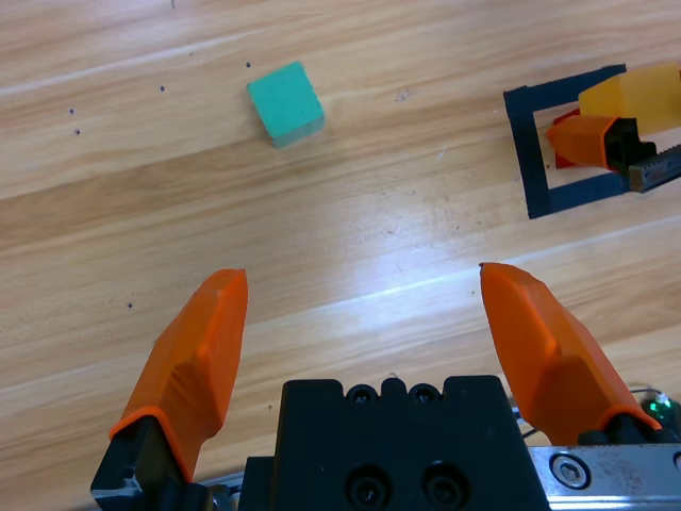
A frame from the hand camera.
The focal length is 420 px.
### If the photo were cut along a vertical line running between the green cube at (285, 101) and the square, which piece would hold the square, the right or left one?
right

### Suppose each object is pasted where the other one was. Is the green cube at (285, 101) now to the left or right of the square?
right

